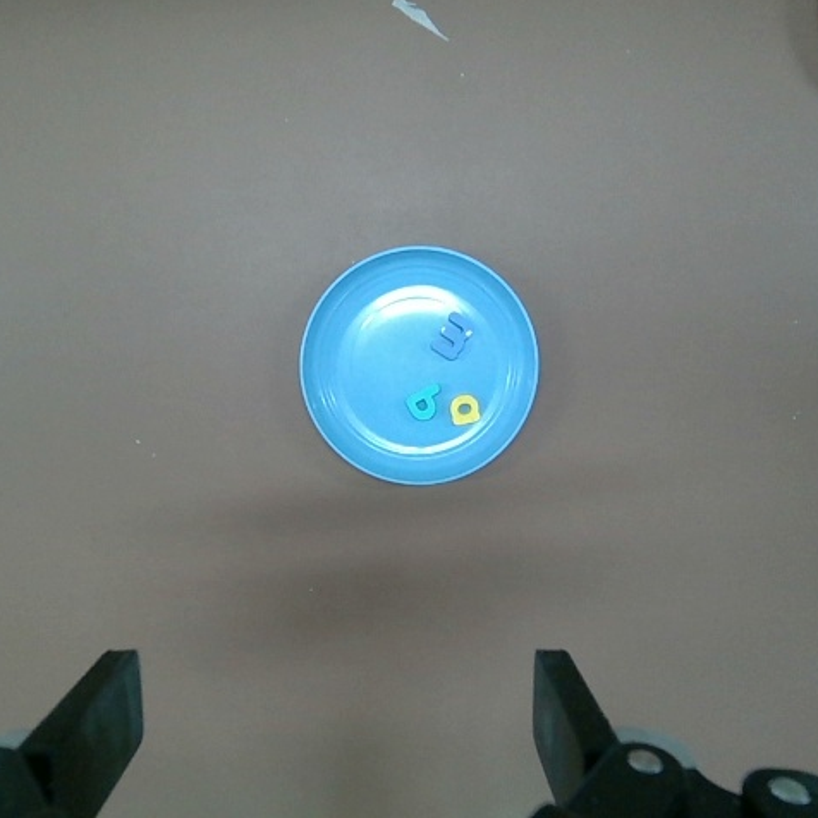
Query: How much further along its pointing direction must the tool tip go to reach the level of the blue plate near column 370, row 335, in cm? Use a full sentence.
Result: The forward offset of the blue plate near column 370, row 335 from the gripper's fingertips along the gripper's axis is 41.0 cm.
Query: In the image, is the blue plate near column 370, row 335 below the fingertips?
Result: No.
